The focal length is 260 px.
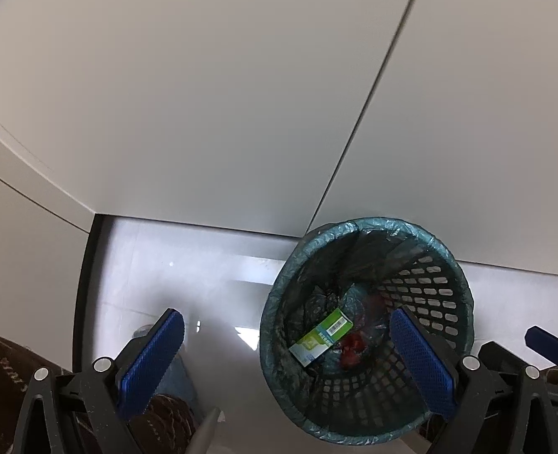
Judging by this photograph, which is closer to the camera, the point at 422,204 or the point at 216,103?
the point at 216,103

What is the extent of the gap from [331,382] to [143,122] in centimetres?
46.0

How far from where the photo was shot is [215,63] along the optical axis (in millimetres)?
126

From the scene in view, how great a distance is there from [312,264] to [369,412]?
0.226m

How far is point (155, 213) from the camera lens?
0.406 m

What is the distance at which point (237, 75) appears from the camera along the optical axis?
135 millimetres

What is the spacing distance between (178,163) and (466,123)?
25.6cm

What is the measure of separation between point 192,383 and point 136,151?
0.464 meters

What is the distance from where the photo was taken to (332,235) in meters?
0.279

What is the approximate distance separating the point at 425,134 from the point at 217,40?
0.488ft

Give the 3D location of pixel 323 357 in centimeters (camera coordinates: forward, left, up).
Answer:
(45.2, -8.6, -25.5)

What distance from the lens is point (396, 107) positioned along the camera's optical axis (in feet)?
0.455

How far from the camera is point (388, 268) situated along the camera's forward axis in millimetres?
376

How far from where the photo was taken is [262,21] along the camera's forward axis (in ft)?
0.320

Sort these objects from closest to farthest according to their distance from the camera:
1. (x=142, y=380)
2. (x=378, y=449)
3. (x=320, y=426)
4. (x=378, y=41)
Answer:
1. (x=142, y=380)
2. (x=378, y=41)
3. (x=320, y=426)
4. (x=378, y=449)

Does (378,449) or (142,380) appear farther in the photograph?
(378,449)

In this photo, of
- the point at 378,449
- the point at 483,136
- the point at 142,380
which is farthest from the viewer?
the point at 378,449

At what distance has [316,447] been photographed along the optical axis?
409mm

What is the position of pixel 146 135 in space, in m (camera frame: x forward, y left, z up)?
(0.198, 0.119, 0.084)

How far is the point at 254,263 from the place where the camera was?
0.525 m

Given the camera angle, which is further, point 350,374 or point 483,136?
point 350,374

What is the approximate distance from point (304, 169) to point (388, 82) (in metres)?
0.120

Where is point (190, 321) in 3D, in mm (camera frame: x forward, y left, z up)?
(484, 185, -194)
